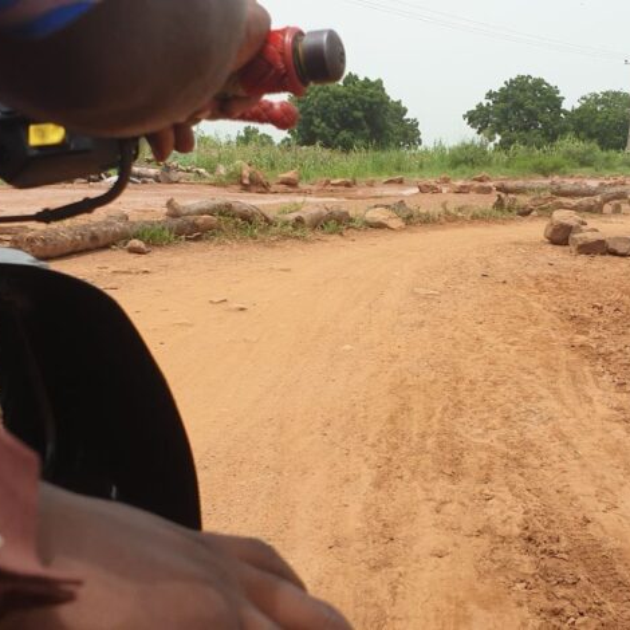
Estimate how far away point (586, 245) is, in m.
7.57
